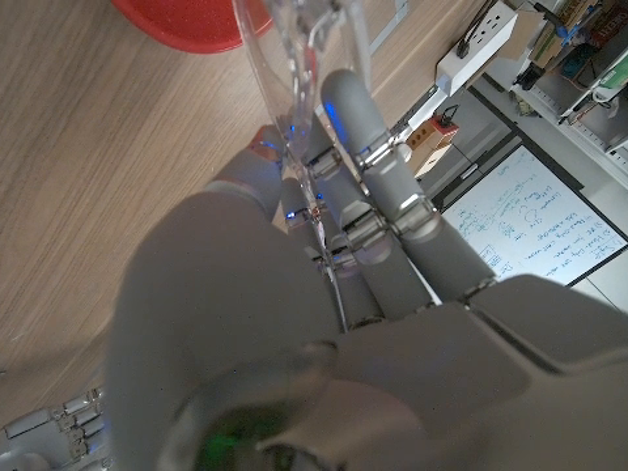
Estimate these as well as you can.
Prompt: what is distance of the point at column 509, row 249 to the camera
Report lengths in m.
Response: The point at column 509, row 249 is at a depth of 1.90 metres.

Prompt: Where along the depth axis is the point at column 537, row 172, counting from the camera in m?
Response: The point at column 537, row 172 lies at roughly 1.88 metres from the camera.

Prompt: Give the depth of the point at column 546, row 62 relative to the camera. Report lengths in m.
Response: The camera is separated from the point at column 546, row 62 by 1.71 metres.

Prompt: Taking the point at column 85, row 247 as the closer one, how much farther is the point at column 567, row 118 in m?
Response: From the viewpoint, the point at column 567, row 118 is farther than the point at column 85, row 247 by approximately 1.50 metres.

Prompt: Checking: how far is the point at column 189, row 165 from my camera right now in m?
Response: The camera sees the point at column 189, row 165 at a depth of 0.37 metres.

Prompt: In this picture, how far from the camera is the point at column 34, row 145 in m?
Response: The point at column 34, row 145 appears at a camera distance of 0.24 metres.

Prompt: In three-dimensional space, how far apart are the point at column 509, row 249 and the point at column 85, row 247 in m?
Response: Going straight from the point at column 509, row 249 to the point at column 85, row 247 covers 2.18 metres.

